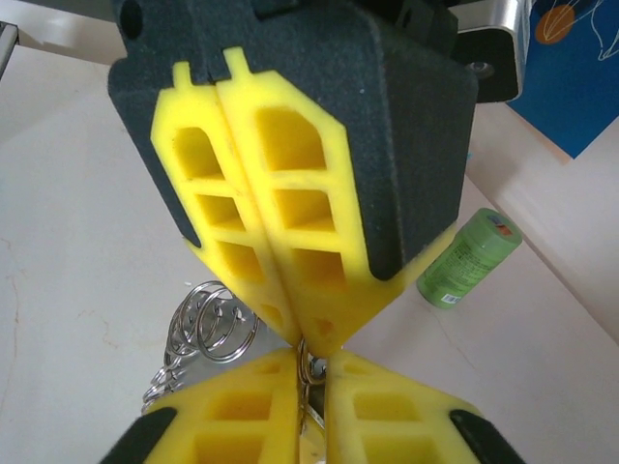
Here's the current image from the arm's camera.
Query: In the left-right direction, how far is the green cylindrical bottle from the fingers?
Result: right by 16.2 cm
Query: how far forward must the claw go to be level with the green cylindrical bottle
Result: about 23.9 cm
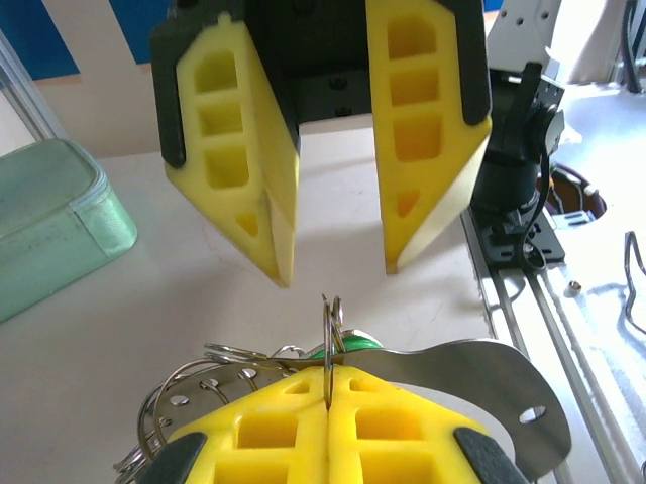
Query: In the left-right direction, how far is the mint-green case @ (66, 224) from the fingers?
Result: left by 28.1 cm
Query: how far forward must the claw go to be level with the mint-green case
Result: about 31.9 cm
